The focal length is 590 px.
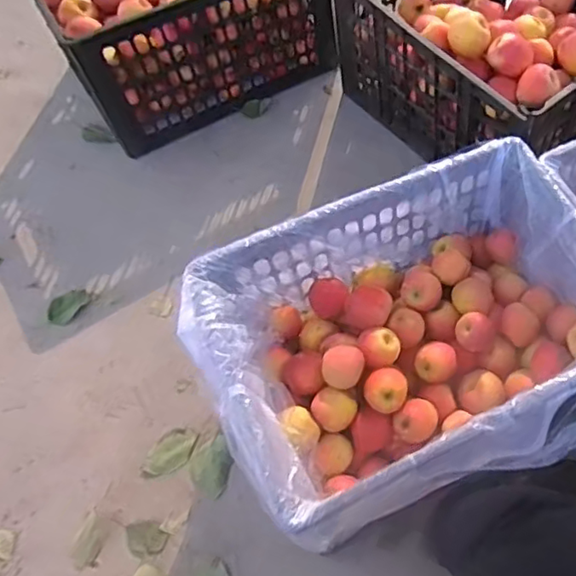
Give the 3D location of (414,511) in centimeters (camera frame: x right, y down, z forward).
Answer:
(18.4, 30.9, 82.4)

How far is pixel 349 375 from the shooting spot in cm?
79.7

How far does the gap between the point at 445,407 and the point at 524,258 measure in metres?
0.26

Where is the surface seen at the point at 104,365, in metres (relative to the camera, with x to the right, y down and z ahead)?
(-0.266, 0.116, 1.036)

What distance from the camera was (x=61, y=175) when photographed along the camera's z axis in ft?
4.08

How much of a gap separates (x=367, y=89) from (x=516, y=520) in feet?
3.04

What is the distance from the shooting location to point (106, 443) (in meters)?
0.98

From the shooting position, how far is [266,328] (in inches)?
32.79

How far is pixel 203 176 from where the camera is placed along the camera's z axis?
1.22 m

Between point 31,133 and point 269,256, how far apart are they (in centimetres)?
74.0

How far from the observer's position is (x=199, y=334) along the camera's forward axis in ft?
2.39

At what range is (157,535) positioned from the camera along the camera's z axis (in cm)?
90.6

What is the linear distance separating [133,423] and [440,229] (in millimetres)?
548

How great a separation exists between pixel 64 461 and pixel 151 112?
63.4cm

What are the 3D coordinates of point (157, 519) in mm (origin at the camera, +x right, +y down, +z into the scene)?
(-163, 317, 915)

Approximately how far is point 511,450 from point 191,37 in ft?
2.94

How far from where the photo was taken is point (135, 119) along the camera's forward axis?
3.967 ft

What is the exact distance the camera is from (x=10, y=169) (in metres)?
1.28

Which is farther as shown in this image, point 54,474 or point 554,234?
point 54,474
